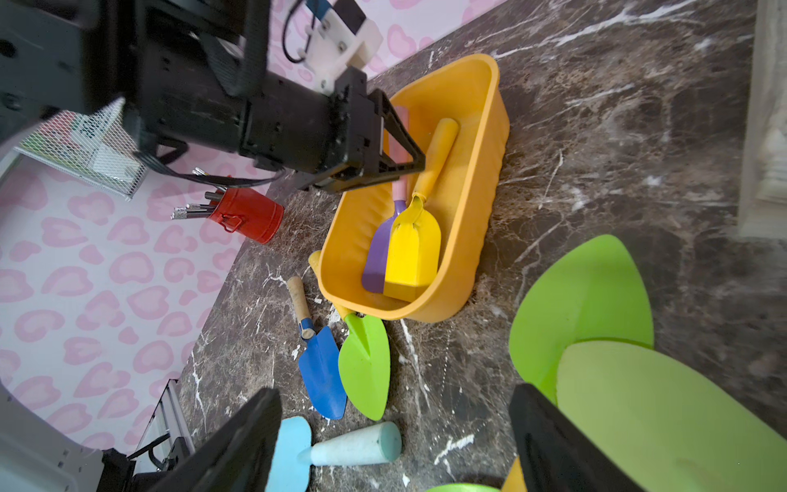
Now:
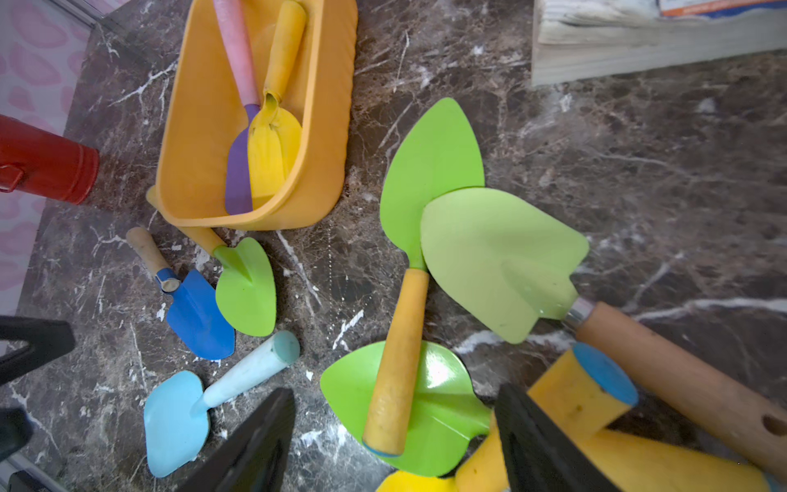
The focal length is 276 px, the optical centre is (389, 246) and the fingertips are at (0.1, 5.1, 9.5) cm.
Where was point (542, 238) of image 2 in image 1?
[752, 453]
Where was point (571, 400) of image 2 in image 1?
out of view
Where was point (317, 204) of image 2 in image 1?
[446, 308]
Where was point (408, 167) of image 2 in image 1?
[551, 296]
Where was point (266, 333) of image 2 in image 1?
[375, 418]
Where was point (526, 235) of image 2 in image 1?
[724, 439]
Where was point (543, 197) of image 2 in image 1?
[756, 390]
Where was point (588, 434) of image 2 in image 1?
out of view
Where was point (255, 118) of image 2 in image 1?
[401, 214]
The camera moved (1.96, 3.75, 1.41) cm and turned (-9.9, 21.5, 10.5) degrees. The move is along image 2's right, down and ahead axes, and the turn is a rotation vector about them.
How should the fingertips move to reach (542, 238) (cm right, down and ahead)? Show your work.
Match in image 1: (752, 453)
Lens distortion: small, but non-square pixels can throw off triangulation
Depth by eye ≈ 16.5 cm
Right of the camera = (x - centre x) · depth / focal length = (542 - 389) · 16.5 / 276 = 9.1 cm
Down from the camera = (y - centre y) · depth / focal length = (238 - 246) · 16.5 / 276 = -0.5 cm
Offset = (right, down, depth) - fingertips = (9.1, -0.5, 16.5) - (0.1, 5.1, 9.5) = (9.0, -5.6, 7.0) cm
Would the fingertips close on that exact spot? no
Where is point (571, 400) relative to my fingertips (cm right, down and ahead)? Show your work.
Match in image 1: out of view, so can't triangulate
Depth by eye ≈ 10.7 cm
Right of the camera ≈ 7.1 cm
Down from the camera ≈ 5.6 cm
Offset = (right, down, depth) - fingertips = (7.1, 5.6, 10.7) - (0.1, 5.1, 9.5) = (7.0, 0.5, 1.2) cm
Would the fingertips close on that exact spot? no
